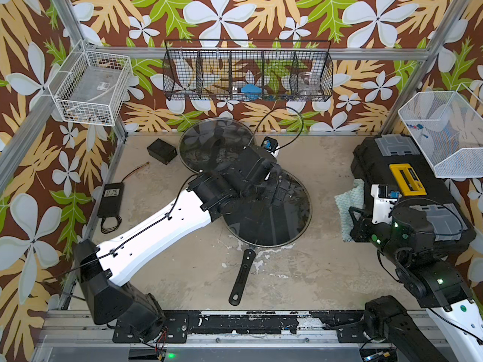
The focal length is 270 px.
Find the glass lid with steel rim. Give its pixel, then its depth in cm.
(254, 219), 77.7 cm
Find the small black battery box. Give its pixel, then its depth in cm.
(161, 150), 113.1 cm
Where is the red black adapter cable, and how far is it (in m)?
(104, 231), 0.927 m
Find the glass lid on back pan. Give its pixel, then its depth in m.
(210, 146), 0.954 m
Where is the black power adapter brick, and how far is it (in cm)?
(110, 205), 98.5 cm
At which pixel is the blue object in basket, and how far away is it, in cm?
(250, 90), 95.9 cm
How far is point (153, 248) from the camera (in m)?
0.437
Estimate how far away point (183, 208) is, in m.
0.462
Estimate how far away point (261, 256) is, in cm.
88.8
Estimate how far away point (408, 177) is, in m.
0.877
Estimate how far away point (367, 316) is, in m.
0.674
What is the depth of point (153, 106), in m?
1.160
